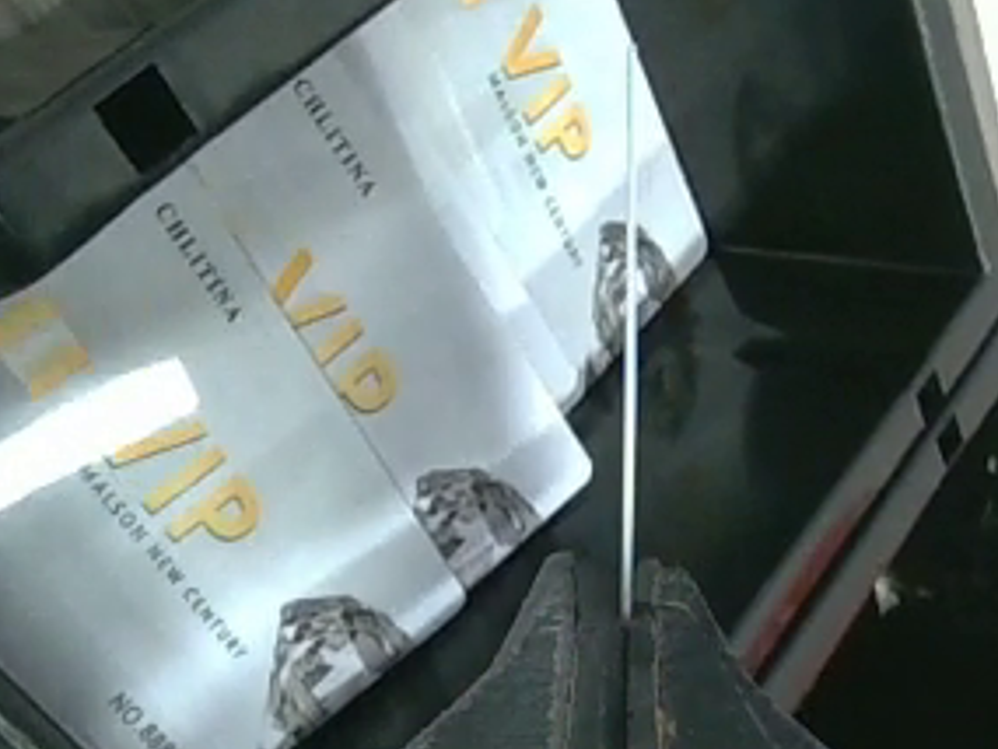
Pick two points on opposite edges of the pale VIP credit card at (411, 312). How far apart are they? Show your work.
True span: about 2.6 cm
Endpoints: (320, 365), (474, 276)
Span in the image = sqrt((474 - 320)^2 + (365 - 276)^2) = 178 px
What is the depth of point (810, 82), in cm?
22.7
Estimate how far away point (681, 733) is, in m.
0.10
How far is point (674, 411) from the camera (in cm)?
23.6
